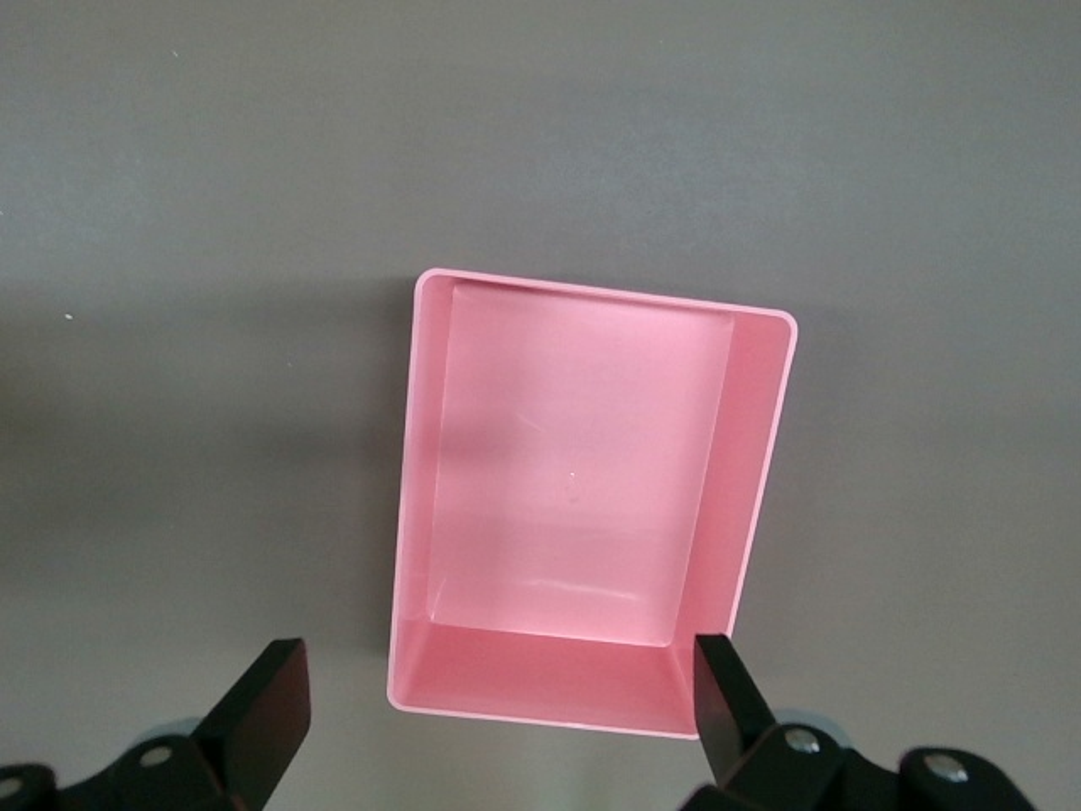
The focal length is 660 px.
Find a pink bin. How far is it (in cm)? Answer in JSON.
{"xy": [752, 490], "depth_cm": 44.0}
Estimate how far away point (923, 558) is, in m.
0.554
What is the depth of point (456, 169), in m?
0.475
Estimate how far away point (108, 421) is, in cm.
52.2
